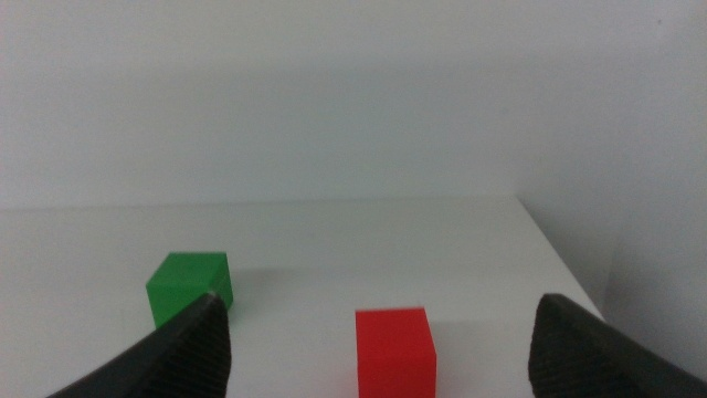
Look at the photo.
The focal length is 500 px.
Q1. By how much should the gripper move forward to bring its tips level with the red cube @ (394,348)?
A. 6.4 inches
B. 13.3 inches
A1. A

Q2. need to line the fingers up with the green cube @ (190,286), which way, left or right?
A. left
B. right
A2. A

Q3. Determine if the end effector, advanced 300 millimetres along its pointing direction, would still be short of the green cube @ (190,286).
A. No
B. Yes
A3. A

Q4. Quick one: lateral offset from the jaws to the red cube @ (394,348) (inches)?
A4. right 0.7 inches

